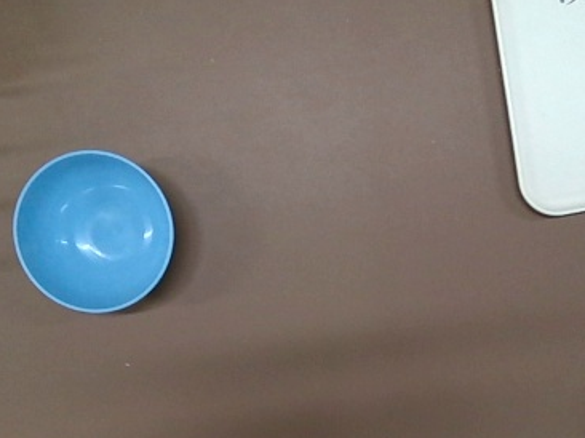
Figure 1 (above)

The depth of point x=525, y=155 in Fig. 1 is 0.547 m.
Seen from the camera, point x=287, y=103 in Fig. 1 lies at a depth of 0.562 m.
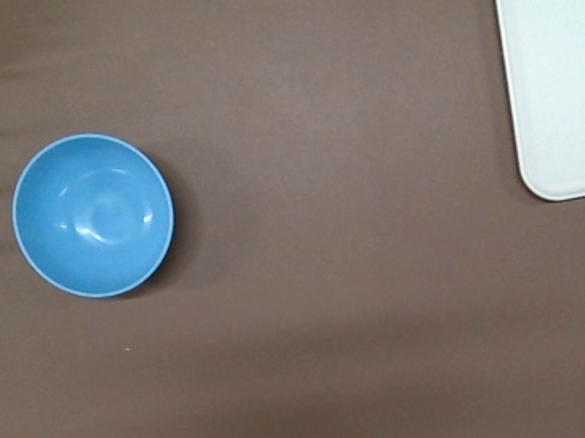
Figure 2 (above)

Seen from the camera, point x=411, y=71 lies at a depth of 0.553 m.
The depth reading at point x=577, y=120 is 0.544 m.
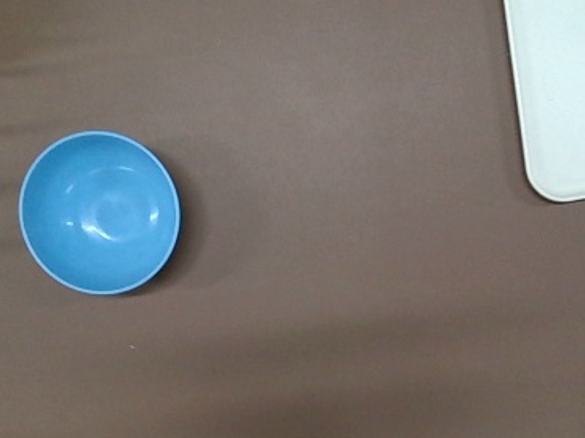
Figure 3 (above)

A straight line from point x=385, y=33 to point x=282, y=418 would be 0.357 m long.
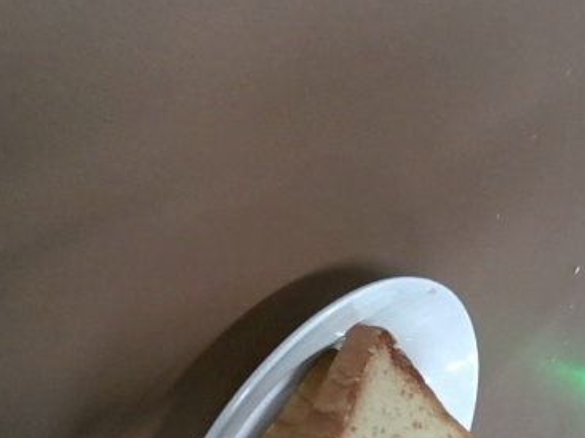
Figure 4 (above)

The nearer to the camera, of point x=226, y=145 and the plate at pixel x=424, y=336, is point x=226, y=145.
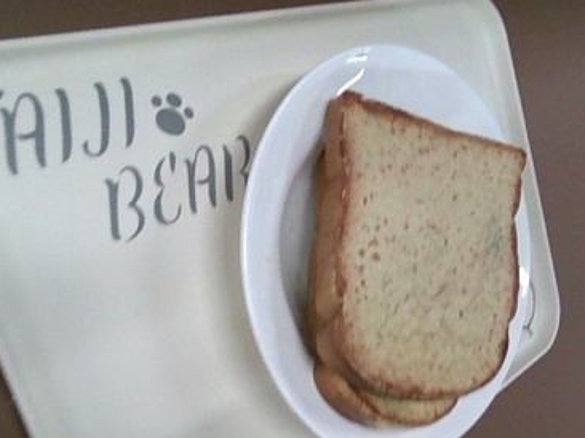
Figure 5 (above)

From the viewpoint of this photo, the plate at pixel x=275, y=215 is 0.314 m away.
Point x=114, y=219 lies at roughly 0.271 m from the camera.
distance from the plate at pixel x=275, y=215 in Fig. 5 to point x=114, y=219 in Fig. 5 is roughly 0.081 m
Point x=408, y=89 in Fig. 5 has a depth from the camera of 0.368 m.
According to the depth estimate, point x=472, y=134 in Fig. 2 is 0.550 m from the camera.
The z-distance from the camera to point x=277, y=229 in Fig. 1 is 0.561 m.
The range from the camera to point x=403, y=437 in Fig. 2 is 0.553 m.
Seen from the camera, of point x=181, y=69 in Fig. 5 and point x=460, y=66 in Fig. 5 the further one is point x=460, y=66 in Fig. 5.
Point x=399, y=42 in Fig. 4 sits 0.263 m from the camera.
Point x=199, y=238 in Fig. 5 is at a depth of 0.296 m.
